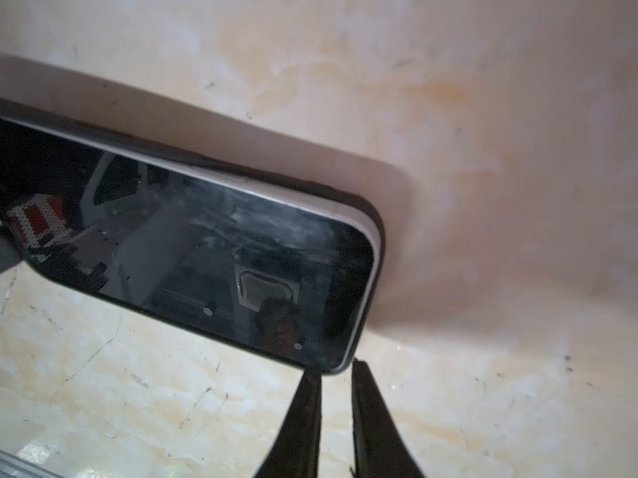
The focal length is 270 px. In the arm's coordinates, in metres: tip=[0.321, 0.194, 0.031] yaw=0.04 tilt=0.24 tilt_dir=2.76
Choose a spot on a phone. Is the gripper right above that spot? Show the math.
Phone: pixel (244, 254)
Going straight down, the gripper lands at: (340, 358)
Error right in the image ≈ -0.033 m
Error up in the image ≈ 0.041 m
Image right, in the arm's axes = (cos(yaw), sin(yaw)) = (cos(0.04), sin(0.04)) = (0.999, 0.040)
Image up, in the arm's axes = (-sin(yaw), cos(yaw)) = (-0.040, 0.999)
Move = error right × image right + error up × image up = -0.033 × (0.999, 0.040) + 0.041 × (-0.040, 0.999) = (-0.035, 0.040) m
Goal = tip + move = (0.321, 0.194) + (-0.035, 0.040) = (0.286, 0.234) m
Distance to move = √((-0.035)² + 0.040²) = 0.053 m
Lined up (within 0.02 m)? 0.053 ≥ 0.02, so no
